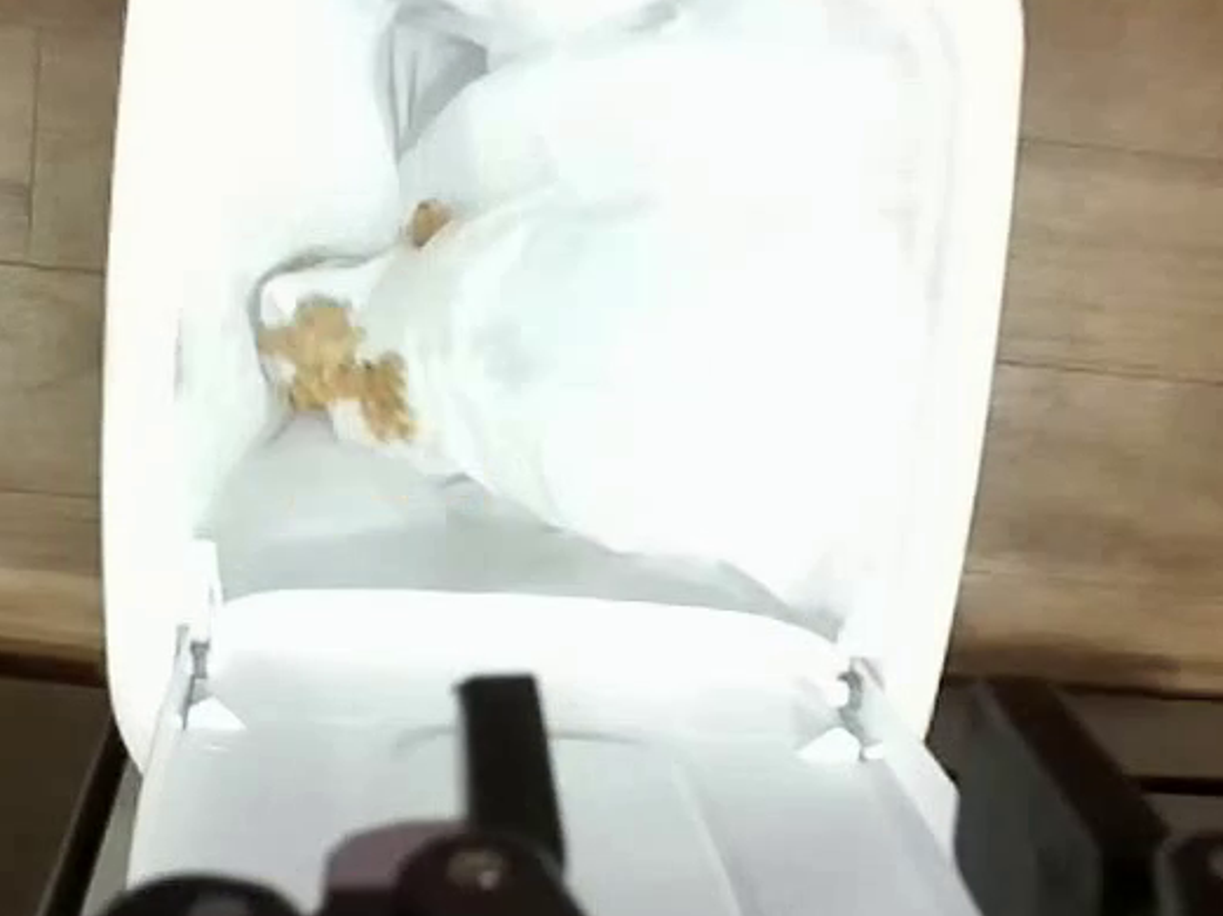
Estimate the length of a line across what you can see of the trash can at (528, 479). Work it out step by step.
True size ≈ 32.7 cm
Opposite edges: (100, 512), (984, 445)
Apparent size = sqrt((984 - 100)^2 + (512 - 445)^2) = 887 px
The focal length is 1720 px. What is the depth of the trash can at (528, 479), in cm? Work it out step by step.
Depth = focal length * true size / apparent size = 1720 * 32.7 / 887 = 63.4 cm
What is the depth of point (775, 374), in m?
0.693
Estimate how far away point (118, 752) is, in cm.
101.4
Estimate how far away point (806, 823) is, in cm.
58.2
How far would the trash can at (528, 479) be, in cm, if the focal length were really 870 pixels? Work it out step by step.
Depth = focal length * true size / apparent size = 870 * 32.7 / 887 = 32.1 cm
